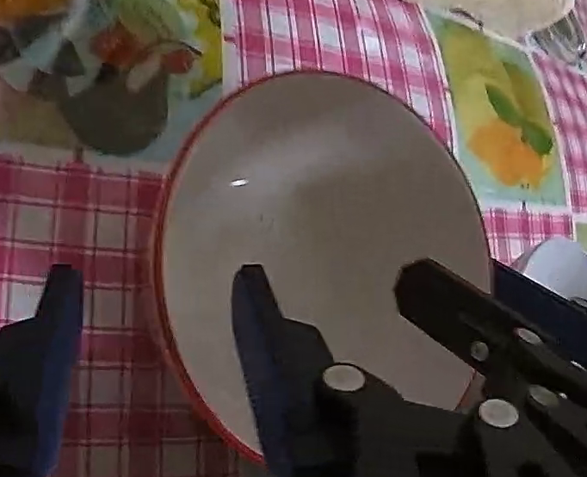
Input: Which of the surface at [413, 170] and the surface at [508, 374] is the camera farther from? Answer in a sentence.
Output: The surface at [413, 170] is further away.
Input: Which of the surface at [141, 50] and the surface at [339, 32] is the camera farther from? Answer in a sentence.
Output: The surface at [339, 32] is further away.
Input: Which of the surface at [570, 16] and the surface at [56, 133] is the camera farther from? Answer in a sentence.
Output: The surface at [570, 16] is further away.
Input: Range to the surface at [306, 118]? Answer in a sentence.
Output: It's about 15.9 cm away.
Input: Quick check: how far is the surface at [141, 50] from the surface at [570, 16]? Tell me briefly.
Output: 36.1 cm
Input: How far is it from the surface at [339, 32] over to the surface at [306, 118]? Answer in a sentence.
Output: I'd say 10.2 cm.
